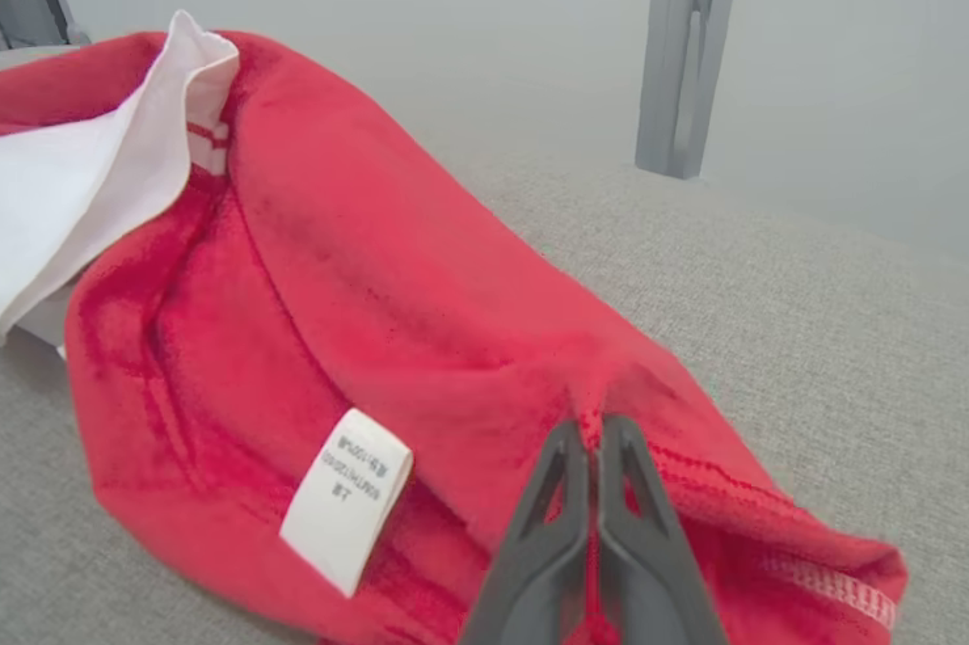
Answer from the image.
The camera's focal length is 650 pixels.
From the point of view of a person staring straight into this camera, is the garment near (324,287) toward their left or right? Right.
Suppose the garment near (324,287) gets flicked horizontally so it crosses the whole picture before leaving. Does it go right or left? Right.
